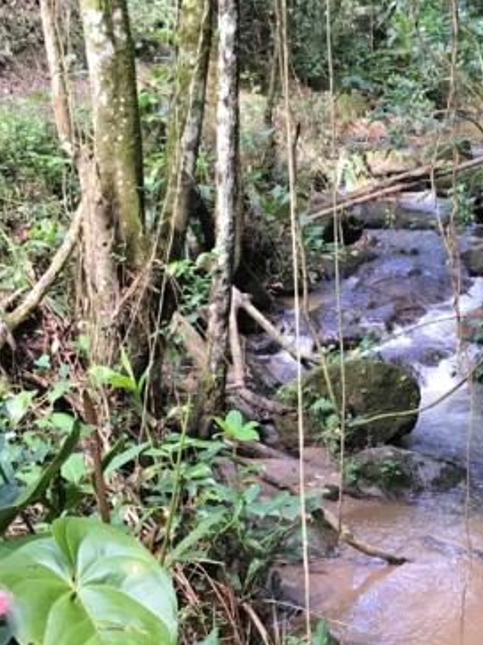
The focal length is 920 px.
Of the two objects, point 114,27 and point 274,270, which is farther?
point 274,270

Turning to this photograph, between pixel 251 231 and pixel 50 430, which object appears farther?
pixel 251 231

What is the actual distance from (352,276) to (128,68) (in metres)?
3.91

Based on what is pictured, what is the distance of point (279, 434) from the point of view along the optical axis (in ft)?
14.1

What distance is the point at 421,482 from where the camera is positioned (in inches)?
166

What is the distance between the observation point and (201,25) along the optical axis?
3.83 metres

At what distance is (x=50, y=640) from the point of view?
925mm

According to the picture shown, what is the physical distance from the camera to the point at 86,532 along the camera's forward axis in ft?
3.59

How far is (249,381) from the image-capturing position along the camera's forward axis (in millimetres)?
4491

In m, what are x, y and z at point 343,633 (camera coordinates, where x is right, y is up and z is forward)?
(0.35, -1.06, 3.14)

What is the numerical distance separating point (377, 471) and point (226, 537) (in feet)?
5.52

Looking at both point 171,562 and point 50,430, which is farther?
point 50,430

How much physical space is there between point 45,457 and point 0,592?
53.7 inches

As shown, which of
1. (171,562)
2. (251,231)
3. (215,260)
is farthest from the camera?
(251,231)

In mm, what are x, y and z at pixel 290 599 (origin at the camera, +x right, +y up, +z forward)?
(170, -930, 3116)

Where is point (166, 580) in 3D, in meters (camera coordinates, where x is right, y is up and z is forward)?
(-0.08, -0.28, 1.04)

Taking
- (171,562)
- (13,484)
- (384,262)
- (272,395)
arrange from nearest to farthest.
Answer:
(13,484)
(171,562)
(272,395)
(384,262)

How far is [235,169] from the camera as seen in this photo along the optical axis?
128 inches

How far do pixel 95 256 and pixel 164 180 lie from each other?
1.61 feet

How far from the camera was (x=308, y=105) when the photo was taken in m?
6.95

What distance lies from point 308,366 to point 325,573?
58.3 inches

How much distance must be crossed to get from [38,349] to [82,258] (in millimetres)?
445

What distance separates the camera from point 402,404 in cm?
460
